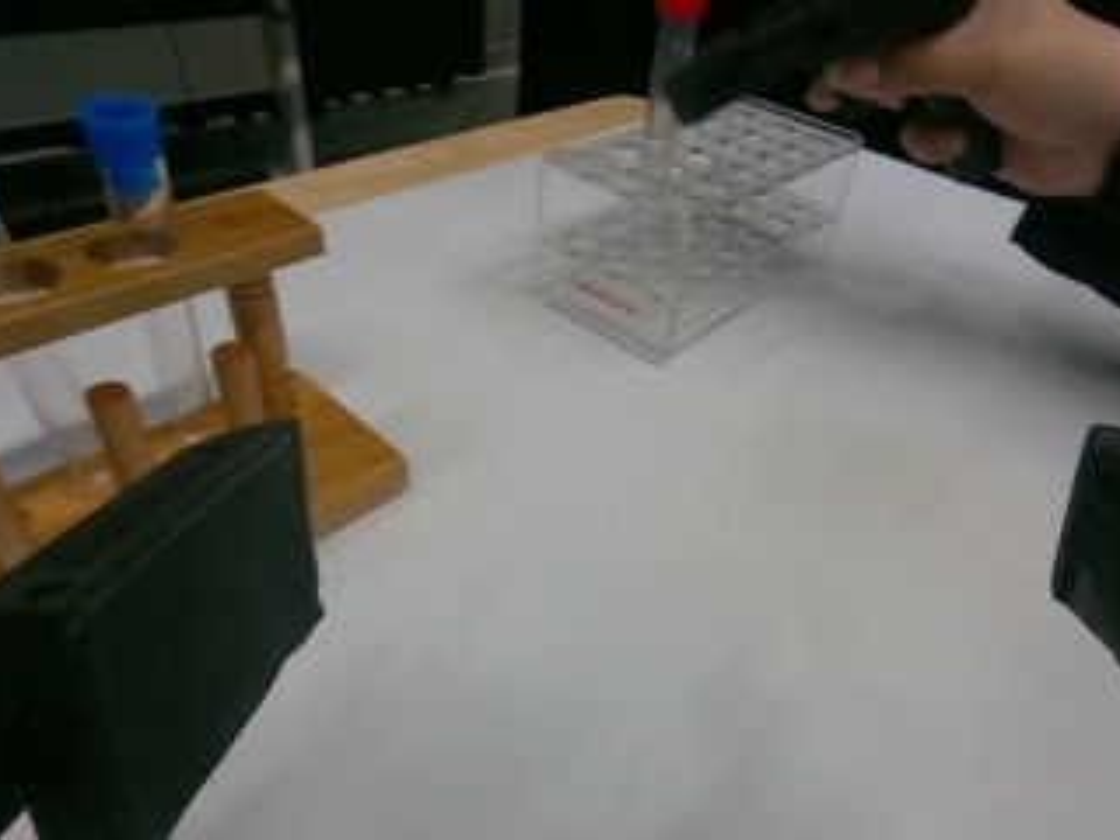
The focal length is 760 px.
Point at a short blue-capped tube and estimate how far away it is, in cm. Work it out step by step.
Pixel: (120, 117)
Edges: (122, 96), (122, 197)
Apparent size = 197 − 96 = 101 px
Physical size ≈ 2.4 cm
Distance = focal length × physical size / apparent size = 760 × 2.4 / 101 = 18.1 cm
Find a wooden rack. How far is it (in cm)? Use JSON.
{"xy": [243, 236], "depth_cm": 21.4}
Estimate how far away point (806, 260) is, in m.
0.435
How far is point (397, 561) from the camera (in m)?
0.239
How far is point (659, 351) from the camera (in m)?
0.339
